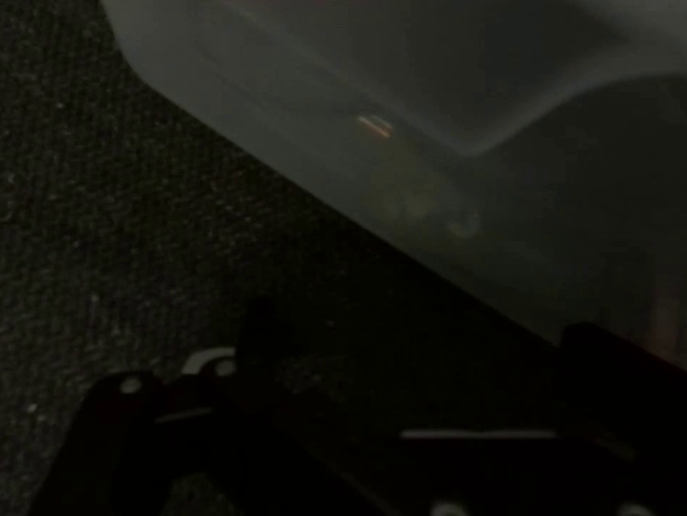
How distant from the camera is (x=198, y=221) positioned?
0.164 meters

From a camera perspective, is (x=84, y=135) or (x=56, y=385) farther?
(x=84, y=135)

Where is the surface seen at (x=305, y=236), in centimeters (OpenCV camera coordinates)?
(-1.3, -0.7, 17.2)

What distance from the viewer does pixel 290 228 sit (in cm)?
17.1

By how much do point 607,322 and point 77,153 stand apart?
0.174 meters

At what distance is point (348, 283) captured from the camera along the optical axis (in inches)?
6.68

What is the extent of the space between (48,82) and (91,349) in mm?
89

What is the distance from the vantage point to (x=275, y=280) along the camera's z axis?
164 mm

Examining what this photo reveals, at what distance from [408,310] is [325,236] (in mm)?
36

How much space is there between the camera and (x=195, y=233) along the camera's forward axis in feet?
0.533

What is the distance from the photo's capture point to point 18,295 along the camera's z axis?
0.143 meters

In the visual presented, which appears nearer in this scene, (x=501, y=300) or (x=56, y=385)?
(x=56, y=385)

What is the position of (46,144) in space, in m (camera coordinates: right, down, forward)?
(-0.092, -0.035, 0.159)

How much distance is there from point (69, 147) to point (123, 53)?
0.040 metres

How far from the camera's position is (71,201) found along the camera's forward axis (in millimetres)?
155

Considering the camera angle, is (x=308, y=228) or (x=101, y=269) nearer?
(x=101, y=269)

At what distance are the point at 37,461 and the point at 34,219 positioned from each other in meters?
0.068

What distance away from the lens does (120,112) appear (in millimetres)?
169

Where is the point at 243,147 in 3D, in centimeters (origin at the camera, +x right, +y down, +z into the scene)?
(-3.4, -3.8, 17.7)

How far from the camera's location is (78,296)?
147 millimetres

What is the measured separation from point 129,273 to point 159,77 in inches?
2.70
